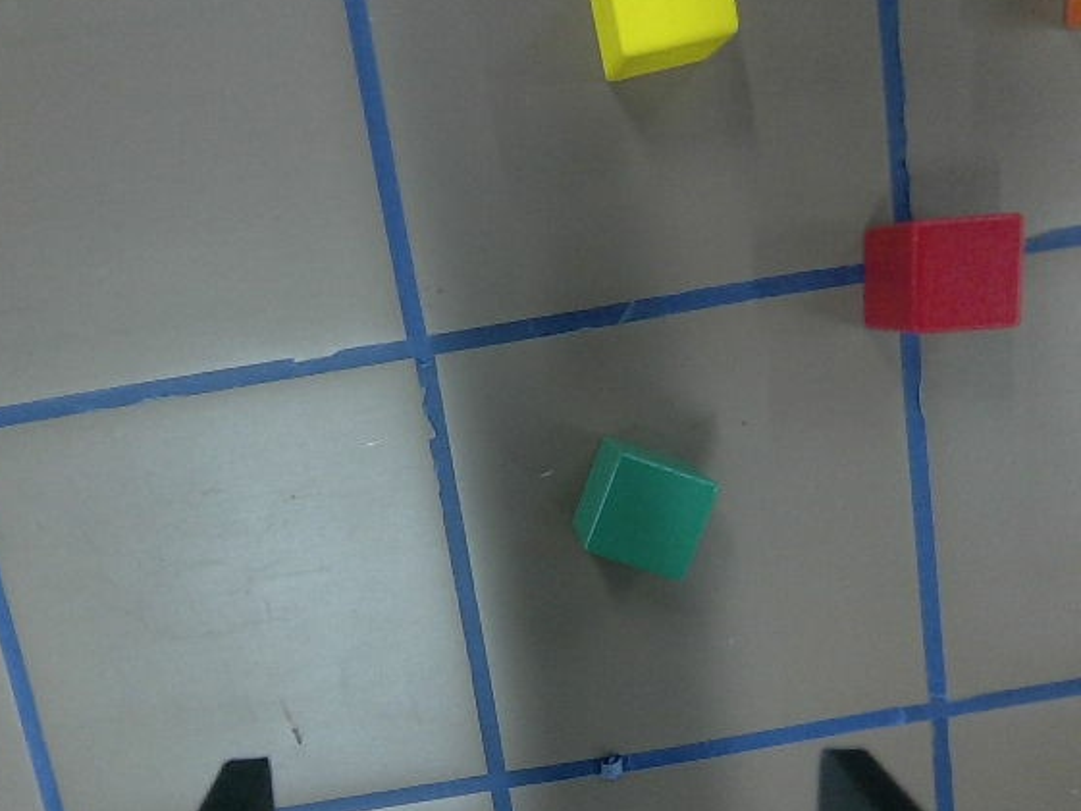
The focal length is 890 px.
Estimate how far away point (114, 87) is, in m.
0.416
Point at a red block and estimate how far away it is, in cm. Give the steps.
Position in the image: (941, 276)
Edge pixels: (941, 220), (948, 329)
Apparent size = sqrt((948 - 941)^2 + (329 - 220)^2) = 109 px
Real size ≈ 4.8 cm
Depth = focal length * real size / apparent size = 890 * 4.8 / 109 = 39.2 cm
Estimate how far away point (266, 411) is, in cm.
44.6
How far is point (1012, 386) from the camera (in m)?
0.449
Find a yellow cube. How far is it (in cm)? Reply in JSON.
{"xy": [650, 26], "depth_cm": 37.1}
